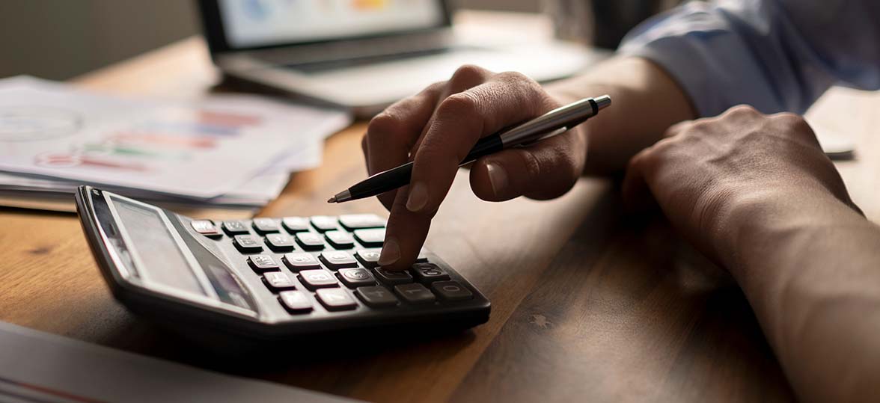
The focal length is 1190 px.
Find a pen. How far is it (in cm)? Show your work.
Location: (486, 145)
Edge pixels: (328, 200), (610, 100)
Size in pixels = sqrt((610 - 328)^2 + (200 - 100)^2) = 299 px
True size: about 14.4 cm
Distance = focal length * true size / size in pixels = 1190 * 14.4 / 299 = 57.3 cm
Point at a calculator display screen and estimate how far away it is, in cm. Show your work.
Location: (156, 248)
Edge pixels: (118, 198), (206, 296)
Size in pixels = sqrt((206 - 118)^2 + (296 - 198)^2) = 132 px
True size: about 5.3 cm
Distance = focal length * true size / size in pixels = 1190 * 5.3 / 132 = 47.8 cm
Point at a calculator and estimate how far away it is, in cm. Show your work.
Location: (269, 274)
Edge pixels: (90, 245), (488, 305)
Size in pixels = sqrt((488 - 90)^2 + (305 - 245)^2) = 402 px
True size: about 16.6 cm
Distance = focal length * true size / size in pixels = 1190 * 16.6 / 402 = 49.1 cm
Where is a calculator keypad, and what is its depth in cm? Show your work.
Location: (334, 264)
Edge pixels: (191, 224), (474, 296)
Size in pixels = sqrt((474 - 191)^2 + (296 - 224)^2) = 292 px
True size: about 12.7 cm
Distance = focal length * true size / size in pixels = 1190 * 12.7 / 292 = 51.8 cm
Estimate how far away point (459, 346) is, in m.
0.498
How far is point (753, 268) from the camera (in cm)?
52.2
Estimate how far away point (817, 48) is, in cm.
79.5
